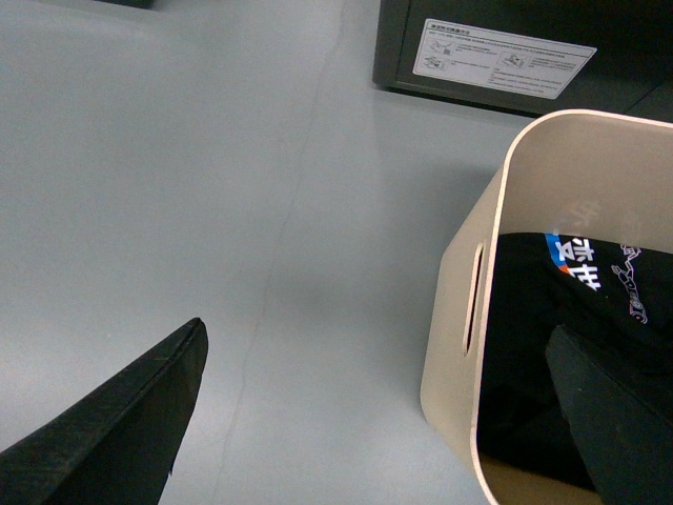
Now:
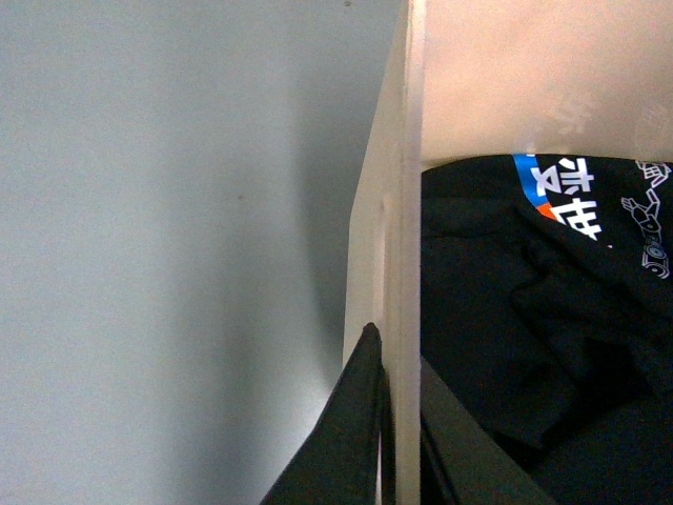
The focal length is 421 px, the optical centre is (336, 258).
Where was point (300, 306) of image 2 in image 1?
[385, 311]
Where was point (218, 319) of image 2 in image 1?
[318, 317]
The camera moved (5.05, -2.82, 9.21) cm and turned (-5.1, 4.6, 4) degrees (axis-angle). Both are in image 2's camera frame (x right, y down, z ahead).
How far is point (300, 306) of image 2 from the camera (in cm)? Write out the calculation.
Match in image 1: (385, 311)
Lens distortion: small
Corrected for the turn = (385, 311) rotated by (5.1, -4.6, -4) degrees = (353, 271)
Disparity in x = 353 - 300 = 53 px
Pixels from centre = 353 - 336 = 17 px
Depth = (focal length × move right - pixels from centre × move ahead) / disparity = (421 × 5.05 - 17 × 9.21) / 53 = (2126.05 - 156.57) / 53 = 1969.48 / 53 = 37.2 cm
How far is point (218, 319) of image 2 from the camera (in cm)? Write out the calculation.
Match in image 1: (318, 317)
Lens distortion: small
Corrected for the turn = (318, 317) rotated by (5.1, -4.6, -4) degrees = (287, 282)
Disparity in x = 287 - 218 = 69 px
Pixels from centre = 287 - 336 = -49 px
Depth = (focal length × move right - pixels from centre × move ahead) / disparity = (421 × 5.05 - (-49) × 9.21) / 69 = (2126.05 - (-451.29)) / 69 = 2577.34 / 69 = 37.4 cm
